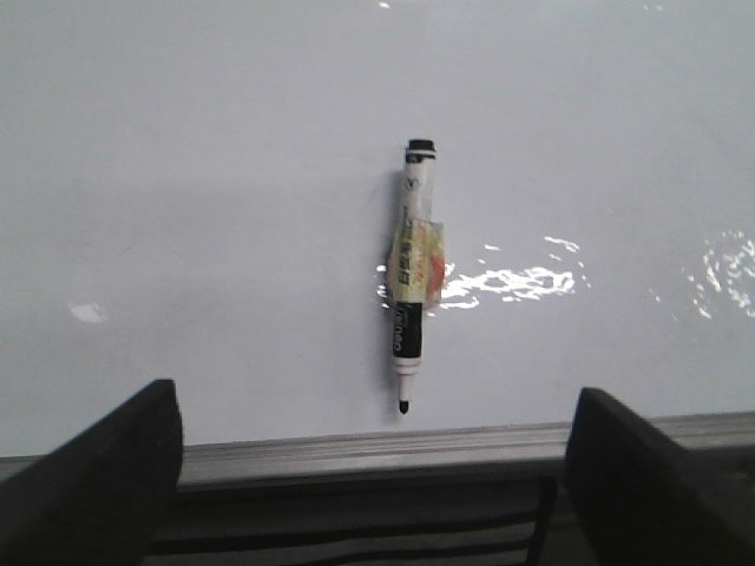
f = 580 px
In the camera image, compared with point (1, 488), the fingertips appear higher.
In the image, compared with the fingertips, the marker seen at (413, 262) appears higher.
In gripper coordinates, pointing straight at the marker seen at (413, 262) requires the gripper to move down.
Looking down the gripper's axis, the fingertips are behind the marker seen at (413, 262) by 0.16 m.
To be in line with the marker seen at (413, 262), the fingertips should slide 0.02 m to the right.
